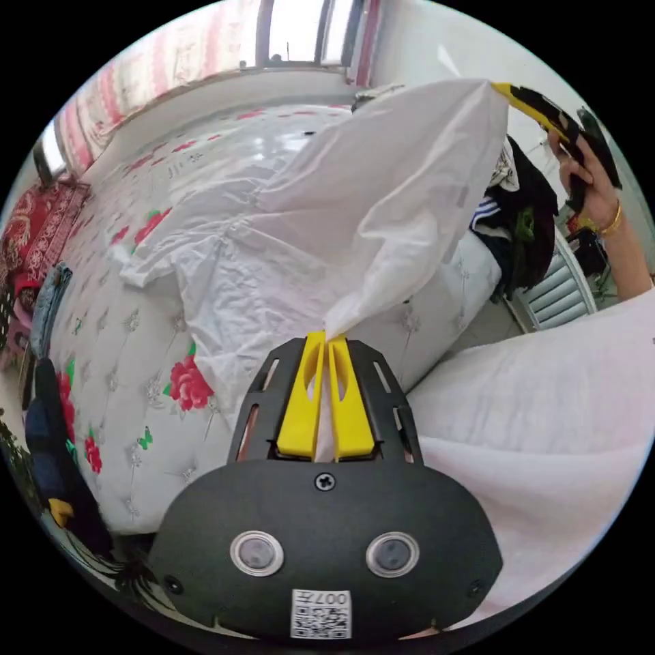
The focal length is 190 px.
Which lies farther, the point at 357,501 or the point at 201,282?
the point at 201,282

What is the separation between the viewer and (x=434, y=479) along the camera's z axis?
0.145ft

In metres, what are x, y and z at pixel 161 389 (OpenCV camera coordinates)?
(-0.292, 0.098, 0.247)

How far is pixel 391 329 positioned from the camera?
316 mm

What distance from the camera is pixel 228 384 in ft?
0.855

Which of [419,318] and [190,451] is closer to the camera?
[190,451]

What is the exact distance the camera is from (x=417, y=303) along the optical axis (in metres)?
0.341

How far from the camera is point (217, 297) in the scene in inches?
12.14

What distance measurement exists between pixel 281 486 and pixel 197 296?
0.363m

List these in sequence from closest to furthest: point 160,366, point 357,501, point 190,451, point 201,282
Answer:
1. point 357,501
2. point 190,451
3. point 160,366
4. point 201,282

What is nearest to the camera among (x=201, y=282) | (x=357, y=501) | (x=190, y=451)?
(x=357, y=501)

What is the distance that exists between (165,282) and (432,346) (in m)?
0.554

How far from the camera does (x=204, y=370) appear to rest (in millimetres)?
263

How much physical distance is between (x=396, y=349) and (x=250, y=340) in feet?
0.783

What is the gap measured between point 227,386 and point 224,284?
7.14 inches

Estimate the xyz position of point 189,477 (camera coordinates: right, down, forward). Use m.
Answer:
(-0.223, 0.229, 0.201)

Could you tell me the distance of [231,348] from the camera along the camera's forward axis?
0.921ft

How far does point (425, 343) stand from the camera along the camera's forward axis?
32.2cm

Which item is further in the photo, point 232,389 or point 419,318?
point 419,318

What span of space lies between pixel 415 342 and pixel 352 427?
288 mm

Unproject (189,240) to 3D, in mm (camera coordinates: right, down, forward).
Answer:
(-318, -208, 336)

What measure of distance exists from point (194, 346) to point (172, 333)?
0.060 metres

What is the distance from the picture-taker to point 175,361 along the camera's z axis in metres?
0.267
